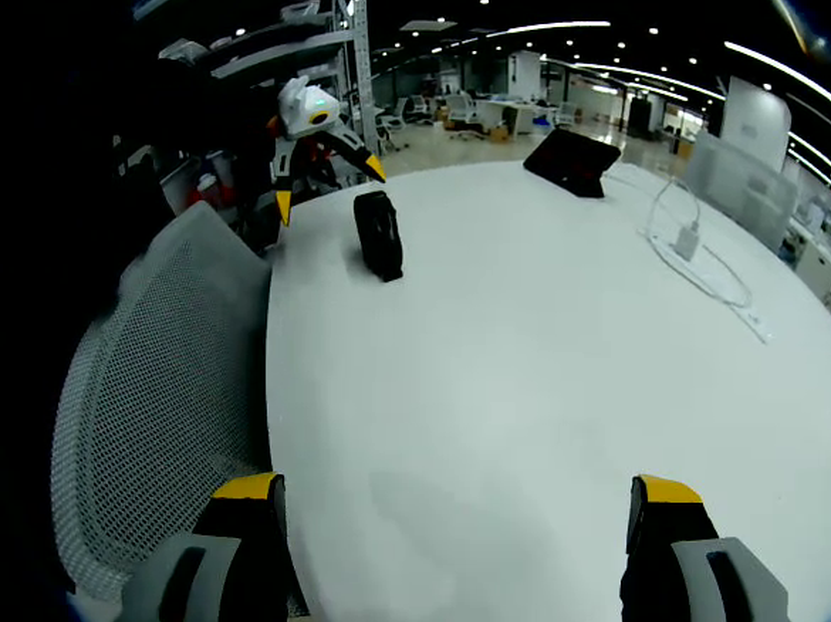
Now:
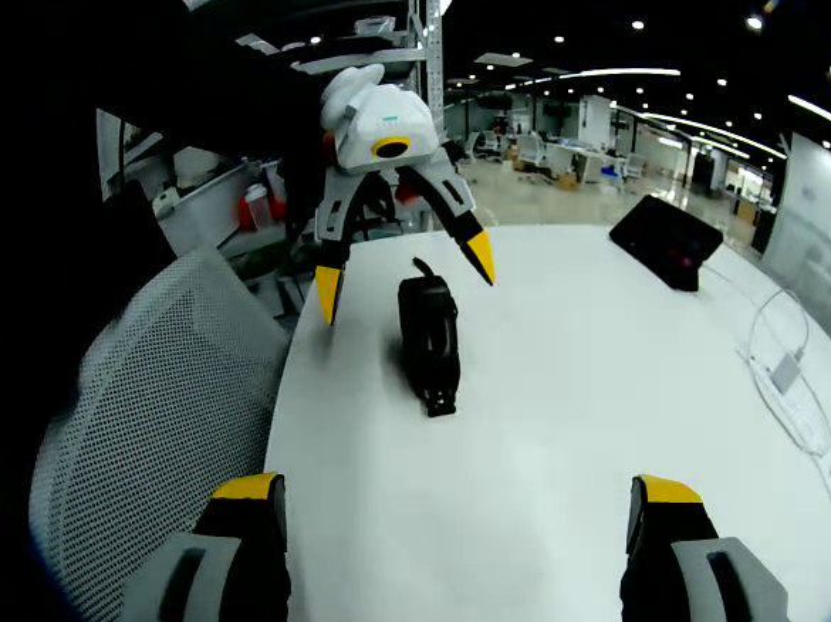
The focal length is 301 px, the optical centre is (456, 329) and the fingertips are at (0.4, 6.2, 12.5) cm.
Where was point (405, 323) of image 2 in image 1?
[360, 222]
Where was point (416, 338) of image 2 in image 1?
[368, 223]
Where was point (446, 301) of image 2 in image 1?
[387, 202]
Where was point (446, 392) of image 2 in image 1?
[393, 264]
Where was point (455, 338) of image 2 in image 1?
[396, 228]
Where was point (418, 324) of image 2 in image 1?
[369, 215]
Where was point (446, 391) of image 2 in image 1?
[395, 266]
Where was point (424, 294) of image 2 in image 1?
[371, 200]
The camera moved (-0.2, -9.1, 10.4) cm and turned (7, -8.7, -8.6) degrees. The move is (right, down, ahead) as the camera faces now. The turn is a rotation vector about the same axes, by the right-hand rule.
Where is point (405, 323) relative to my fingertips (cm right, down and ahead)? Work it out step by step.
Match in image 1: (360, 222)
Lens distortion: too large to triangulate
Depth: about 24.4 cm
Right of the camera = (x - centre x) * depth / focal length = (405 - 456) * 24.4 / 301 = -4.1 cm
Down from the camera = (y - centre y) * depth / focal length = (323 - 329) * 24.4 / 301 = -0.5 cm
From the fingertips = (right, down, depth) - fingertips = (-4.1, -0.5, 24.4) - (0.4, 6.2, 12.5) = (-4.5, -6.7, 11.9) cm
Between the fingers? no
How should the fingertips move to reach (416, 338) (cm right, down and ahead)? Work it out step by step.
Match in image 1: (368, 223)
Lens distortion: too large to triangulate
Depth: about 23.9 cm
Right of the camera = (x - centre x) * depth / focal length = (416 - 456) * 23.9 / 301 = -3.2 cm
Down from the camera = (y - centre y) * depth / focal length = (338 - 329) * 23.9 / 301 = 0.7 cm
From the fingertips = (right, down, depth) - fingertips = (-3.2, 0.7, 23.9) - (0.4, 6.2, 12.5) = (-3.6, -5.5, 11.4) cm
Between the fingers? no
